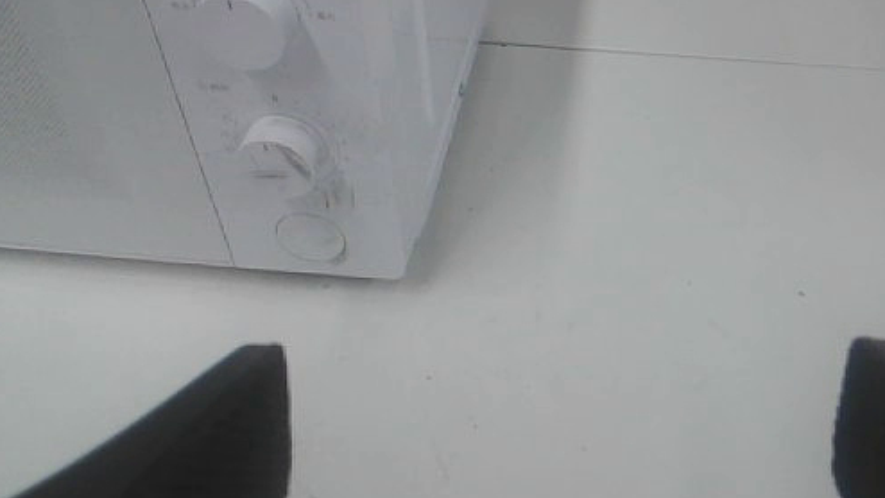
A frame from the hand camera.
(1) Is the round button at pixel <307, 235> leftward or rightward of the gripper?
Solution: Left
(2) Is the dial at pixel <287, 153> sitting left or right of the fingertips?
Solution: Left
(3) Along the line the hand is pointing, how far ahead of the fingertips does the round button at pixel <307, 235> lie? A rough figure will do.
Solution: About 13 in
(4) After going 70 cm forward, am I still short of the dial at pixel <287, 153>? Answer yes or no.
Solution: No
